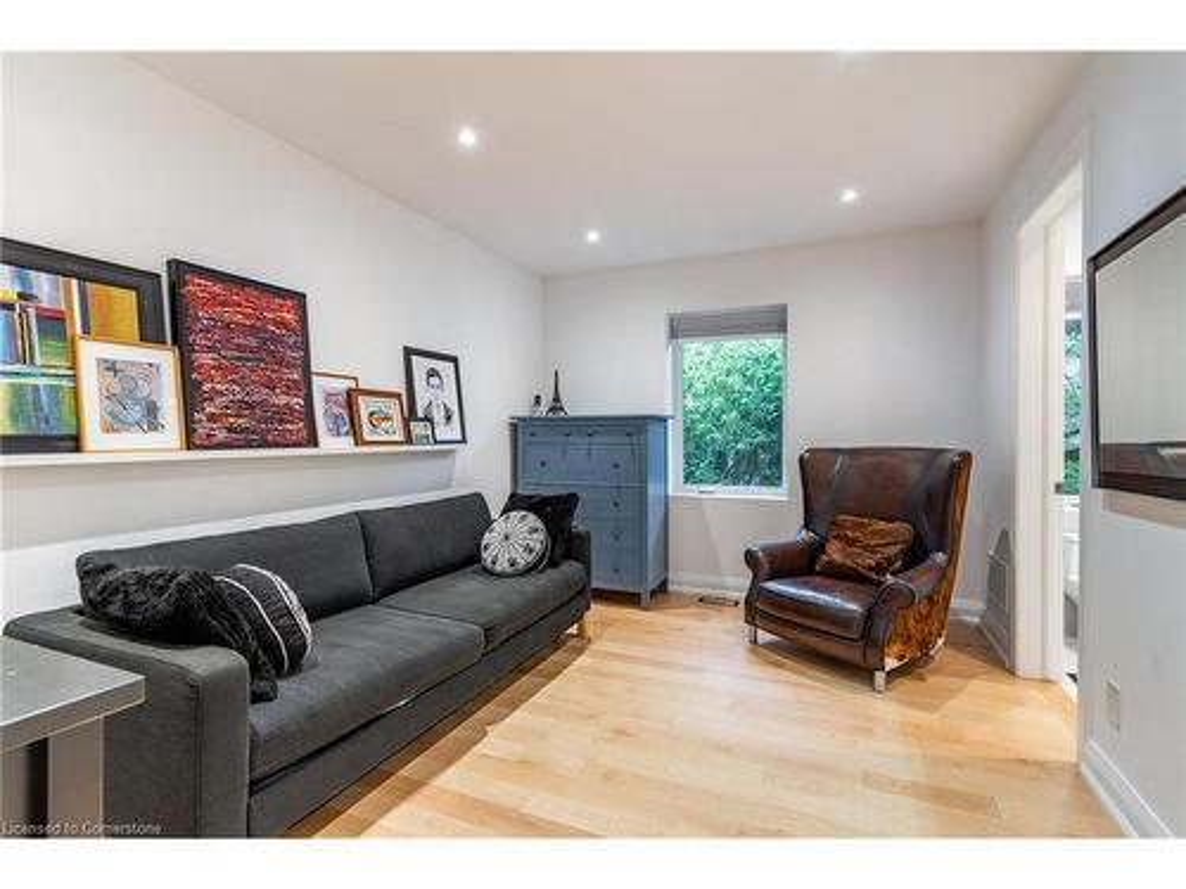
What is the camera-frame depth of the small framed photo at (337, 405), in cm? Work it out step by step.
Opposite edges: (334, 372), (330, 449)
Physical size across the view ≈ 36.3 cm
Size in the image = √((334 - 330)² + (449 - 372)²) = 77 px
Focal length ≈ 590 px
Distance = focal length · physical size / size in the image = 590 · 36.3 / 77 = 278.1 cm
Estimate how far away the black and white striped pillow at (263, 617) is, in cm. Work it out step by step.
Opposite edges: (237, 564), (303, 667)
Physical size across the view ≈ 36.7 cm
Size in the image = √((303 - 237)² + (667 - 564)²) = 122 px
Distance = focal length · physical size / size in the image = 590 · 36.7 / 122 = 177.5 cm
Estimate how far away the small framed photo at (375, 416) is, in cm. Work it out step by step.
Opposite edges: (350, 418), (407, 418)
Physical size across the view ≈ 29.2 cm
Size in the image = 407 - 350 = 57 px
Distance = focal length · physical size / size in the image = 590 · 29.2 / 57 = 302.2 cm
